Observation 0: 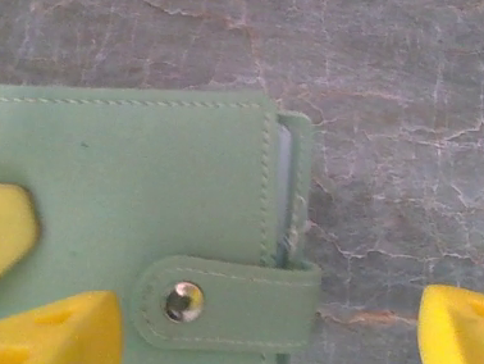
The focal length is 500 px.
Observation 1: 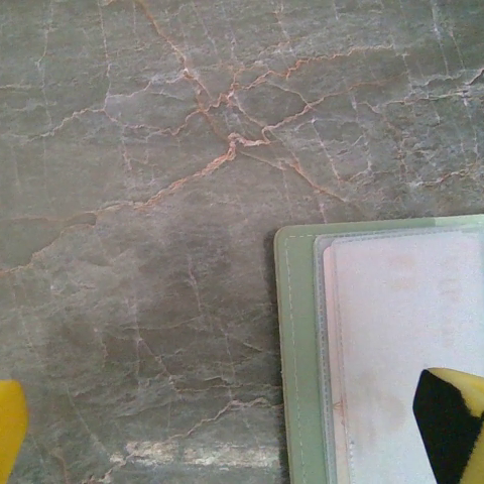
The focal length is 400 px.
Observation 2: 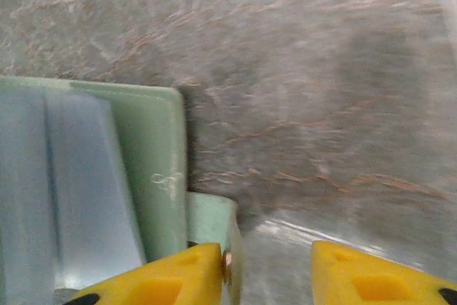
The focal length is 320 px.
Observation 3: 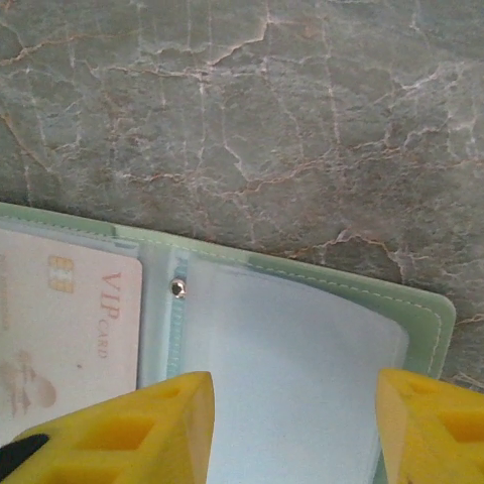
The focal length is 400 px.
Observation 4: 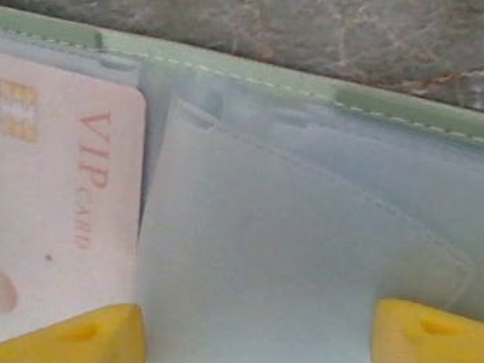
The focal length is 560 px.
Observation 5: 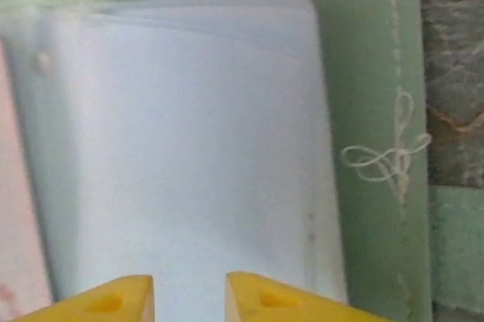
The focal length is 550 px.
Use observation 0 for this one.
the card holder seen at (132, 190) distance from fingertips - 45 mm
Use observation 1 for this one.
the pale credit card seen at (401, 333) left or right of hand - right
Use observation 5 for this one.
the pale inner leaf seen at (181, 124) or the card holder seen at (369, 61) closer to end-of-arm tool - the pale inner leaf
